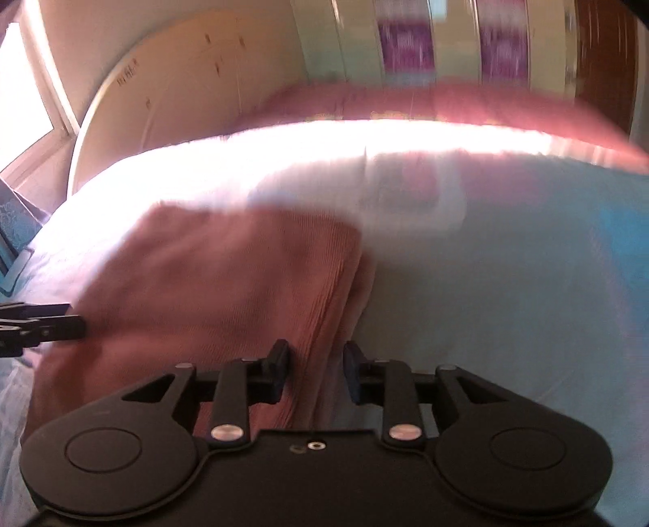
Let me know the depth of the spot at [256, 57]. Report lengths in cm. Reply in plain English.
The estimated depth of the spot at [256, 57] from the camera is 132.4 cm.
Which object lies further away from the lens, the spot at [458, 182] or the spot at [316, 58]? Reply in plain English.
Of the spot at [458, 182] and the spot at [316, 58], the camera is farther from the spot at [316, 58].
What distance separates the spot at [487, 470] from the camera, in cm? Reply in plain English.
The depth at the spot at [487, 470] is 4.3 cm.
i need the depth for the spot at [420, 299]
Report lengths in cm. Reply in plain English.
Seen from the camera, the spot at [420, 299] lies at a depth of 21.0 cm.
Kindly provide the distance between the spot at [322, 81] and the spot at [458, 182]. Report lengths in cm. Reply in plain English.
The distance from the spot at [322, 81] to the spot at [458, 182] is 195.3 cm.
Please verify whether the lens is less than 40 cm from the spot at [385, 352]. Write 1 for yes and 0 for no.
1
